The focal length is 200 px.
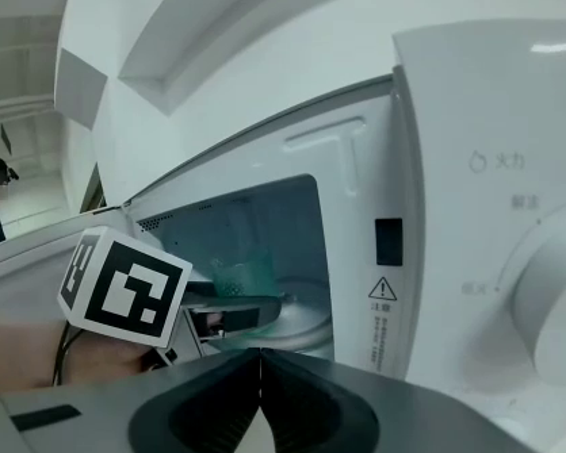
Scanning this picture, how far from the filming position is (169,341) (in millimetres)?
115

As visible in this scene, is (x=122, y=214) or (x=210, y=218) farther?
(x=210, y=218)

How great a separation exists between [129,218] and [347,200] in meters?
0.30

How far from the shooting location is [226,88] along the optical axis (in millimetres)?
457

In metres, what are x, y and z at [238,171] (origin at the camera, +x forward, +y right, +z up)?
(0.124, -0.027, 0.035)

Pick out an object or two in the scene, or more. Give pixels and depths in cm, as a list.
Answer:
- cup (247, 268): 21.4 cm

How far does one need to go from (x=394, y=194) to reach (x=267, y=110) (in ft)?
1.36

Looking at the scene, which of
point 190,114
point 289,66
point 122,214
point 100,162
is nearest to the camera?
point 122,214

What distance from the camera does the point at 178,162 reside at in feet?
2.10

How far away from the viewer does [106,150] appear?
567 millimetres

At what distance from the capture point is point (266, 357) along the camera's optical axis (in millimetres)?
90

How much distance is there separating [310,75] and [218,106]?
26.1cm

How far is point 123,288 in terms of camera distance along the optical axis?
100 millimetres

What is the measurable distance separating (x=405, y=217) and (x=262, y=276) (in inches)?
6.82

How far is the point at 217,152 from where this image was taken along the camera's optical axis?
12.9 cm

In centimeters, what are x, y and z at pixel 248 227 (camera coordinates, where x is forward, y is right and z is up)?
(45.2, -7.7, -0.3)

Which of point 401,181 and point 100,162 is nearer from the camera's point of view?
point 401,181

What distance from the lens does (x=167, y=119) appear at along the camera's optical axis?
0.61 meters
